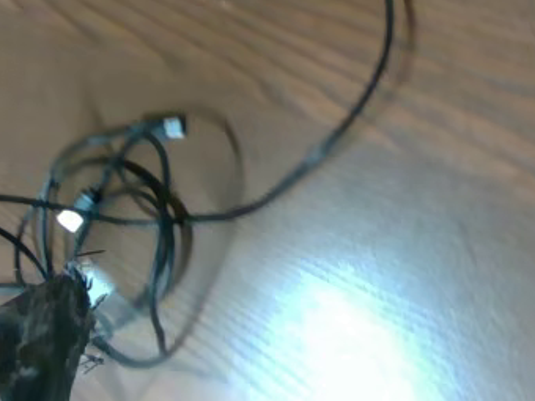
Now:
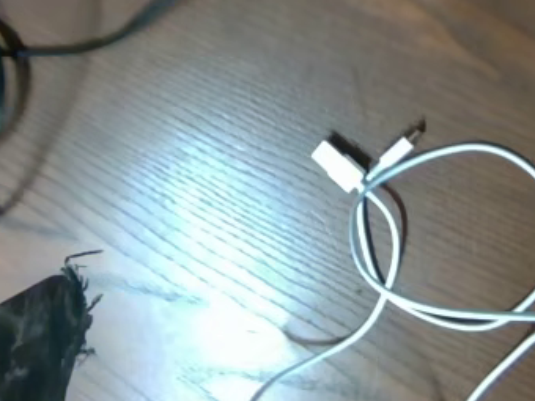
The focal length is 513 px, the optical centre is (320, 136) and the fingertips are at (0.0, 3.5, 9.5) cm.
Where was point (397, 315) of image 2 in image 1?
out of view
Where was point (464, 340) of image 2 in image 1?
out of view
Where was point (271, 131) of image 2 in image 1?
[391, 281]
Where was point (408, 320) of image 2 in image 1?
out of view
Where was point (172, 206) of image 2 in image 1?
[307, 351]
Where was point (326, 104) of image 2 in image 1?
[439, 255]
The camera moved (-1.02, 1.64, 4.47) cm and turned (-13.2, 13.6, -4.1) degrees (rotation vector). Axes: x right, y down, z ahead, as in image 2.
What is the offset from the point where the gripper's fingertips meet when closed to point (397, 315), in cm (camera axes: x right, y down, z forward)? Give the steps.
Same point in image 1: out of view, so can't triangulate
Depth ≈ 27.0 cm
Right of the camera = (x - centre x) × depth / focal length = (397 - 320) × 27.0 / 513 = 4.1 cm
Down from the camera = (y - centre y) × depth / focal length = (315 - 136) × 27.0 / 513 = 9.4 cm
Offset = (right, down, depth) - fingertips = (4.1, 9.4, 27.0) - (0.0, 3.5, 9.5) = (4.1, 5.9, 17.5) cm
Between the fingers? no
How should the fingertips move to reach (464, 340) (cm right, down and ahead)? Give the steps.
Same point in image 1: out of view, so can't triangulate
Depth ≈ 26.7 cm
Right of the camera = (x - centre x) × depth / focal length = (464 - 320) × 26.7 / 513 = 7.5 cm
Down from the camera = (y - centre y) × depth / focal length = (340 - 136) × 26.7 / 513 = 10.6 cm
Offset = (right, down, depth) - fingertips = (7.5, 10.6, 26.7) - (0.0, 3.5, 9.5) = (7.5, 7.1, 17.2) cm
Between the fingers? no
